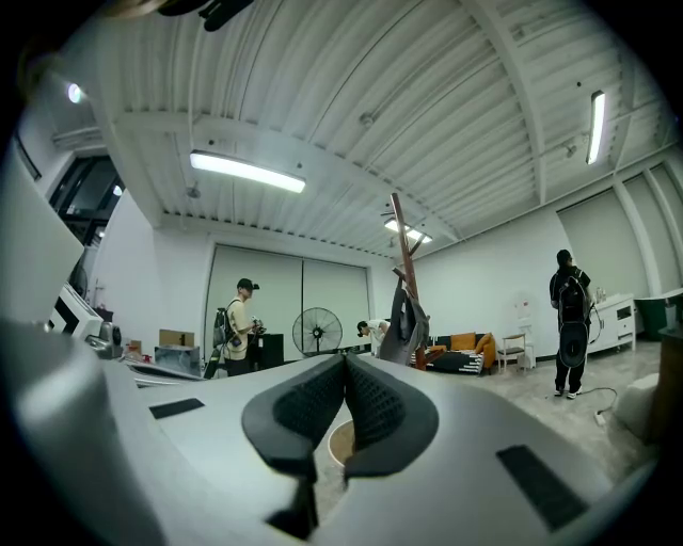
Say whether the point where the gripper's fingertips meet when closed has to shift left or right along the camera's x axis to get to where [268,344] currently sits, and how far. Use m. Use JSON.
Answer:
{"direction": "left", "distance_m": 1.181}

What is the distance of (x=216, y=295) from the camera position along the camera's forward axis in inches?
112.06

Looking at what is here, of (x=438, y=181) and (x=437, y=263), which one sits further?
(x=437, y=263)

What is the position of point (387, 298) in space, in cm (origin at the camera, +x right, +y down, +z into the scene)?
(142.9, 79.0, 511.5)

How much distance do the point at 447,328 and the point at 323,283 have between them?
138.35 inches

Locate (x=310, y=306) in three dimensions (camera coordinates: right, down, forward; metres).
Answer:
(-0.846, 0.818, 3.923)

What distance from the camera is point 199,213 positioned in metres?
2.506

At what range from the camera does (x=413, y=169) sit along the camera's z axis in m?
2.034

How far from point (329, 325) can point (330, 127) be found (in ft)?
10.000

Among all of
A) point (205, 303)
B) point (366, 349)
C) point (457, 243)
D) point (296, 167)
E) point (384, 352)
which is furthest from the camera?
point (366, 349)

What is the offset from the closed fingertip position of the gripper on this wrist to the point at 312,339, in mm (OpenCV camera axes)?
(-592, 1188, 2777)

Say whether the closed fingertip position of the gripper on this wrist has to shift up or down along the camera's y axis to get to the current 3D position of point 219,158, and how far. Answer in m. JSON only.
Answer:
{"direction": "up", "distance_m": 1.279}

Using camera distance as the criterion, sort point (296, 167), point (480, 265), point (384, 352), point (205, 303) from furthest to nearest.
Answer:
point (480, 265) > point (205, 303) > point (296, 167) > point (384, 352)

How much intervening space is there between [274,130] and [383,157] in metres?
1.405

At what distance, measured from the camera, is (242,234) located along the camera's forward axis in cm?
314.5

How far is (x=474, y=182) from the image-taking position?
84.28 inches

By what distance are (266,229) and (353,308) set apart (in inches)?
123.27

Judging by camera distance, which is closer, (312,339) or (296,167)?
(296,167)

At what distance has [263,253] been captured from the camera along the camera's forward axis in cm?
355.2

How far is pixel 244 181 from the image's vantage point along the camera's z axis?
2.069m

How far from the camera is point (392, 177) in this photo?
2.209m

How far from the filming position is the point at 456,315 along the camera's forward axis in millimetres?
3554

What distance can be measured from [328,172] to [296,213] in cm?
117.1

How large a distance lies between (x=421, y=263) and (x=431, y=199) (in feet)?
7.937

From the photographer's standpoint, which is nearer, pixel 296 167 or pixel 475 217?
pixel 296 167

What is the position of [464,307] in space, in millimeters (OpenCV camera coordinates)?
(2978, 836, 3401)

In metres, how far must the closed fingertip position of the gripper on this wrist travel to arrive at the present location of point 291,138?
2.247
